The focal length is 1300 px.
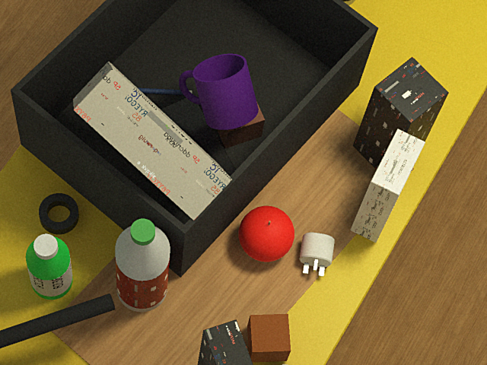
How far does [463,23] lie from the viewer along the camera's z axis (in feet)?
6.499

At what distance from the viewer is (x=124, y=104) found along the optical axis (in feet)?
5.257

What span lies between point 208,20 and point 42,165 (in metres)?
0.334

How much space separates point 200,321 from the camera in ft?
5.780

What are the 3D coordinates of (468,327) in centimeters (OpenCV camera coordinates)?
(42.9, 27.7, 248.4)

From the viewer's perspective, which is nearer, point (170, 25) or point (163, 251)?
point (163, 251)

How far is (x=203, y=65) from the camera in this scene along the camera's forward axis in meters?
1.781

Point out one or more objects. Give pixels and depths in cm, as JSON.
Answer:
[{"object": "box", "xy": [386, 185], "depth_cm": 166.9}]

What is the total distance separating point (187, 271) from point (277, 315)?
0.149m

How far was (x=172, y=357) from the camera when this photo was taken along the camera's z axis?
1739 mm

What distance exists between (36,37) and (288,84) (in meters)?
0.905

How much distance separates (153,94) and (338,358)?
2.564 feet

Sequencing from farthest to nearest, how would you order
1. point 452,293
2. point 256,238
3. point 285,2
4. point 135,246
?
point 452,293, point 285,2, point 256,238, point 135,246

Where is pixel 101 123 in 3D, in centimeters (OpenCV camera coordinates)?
(-17.5, -7.3, 160.2)

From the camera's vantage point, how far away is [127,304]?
1748 mm

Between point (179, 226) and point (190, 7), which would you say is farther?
point (190, 7)

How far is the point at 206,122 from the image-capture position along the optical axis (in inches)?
70.40

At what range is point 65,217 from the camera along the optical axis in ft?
5.934
